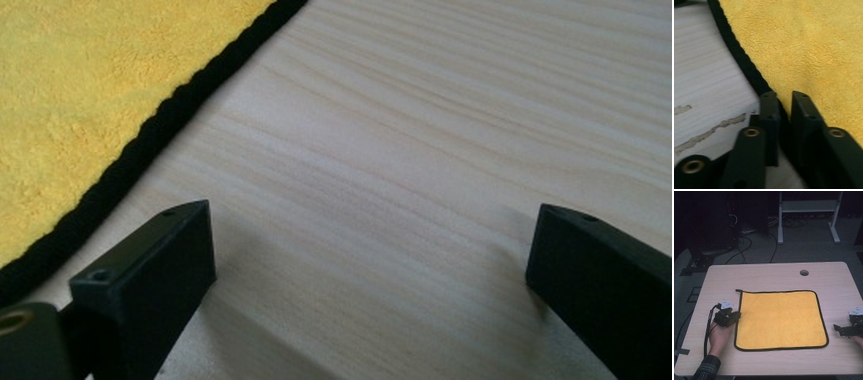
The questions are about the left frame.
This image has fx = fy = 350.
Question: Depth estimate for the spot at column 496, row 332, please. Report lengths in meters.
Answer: 0.091 m

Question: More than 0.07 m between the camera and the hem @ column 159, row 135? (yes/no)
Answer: yes

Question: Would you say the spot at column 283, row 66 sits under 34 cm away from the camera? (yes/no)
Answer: yes

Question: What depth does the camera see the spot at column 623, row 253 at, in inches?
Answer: 2.4 in

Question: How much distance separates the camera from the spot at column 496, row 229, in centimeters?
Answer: 10.5 cm

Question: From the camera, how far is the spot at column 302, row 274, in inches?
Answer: 3.9 in

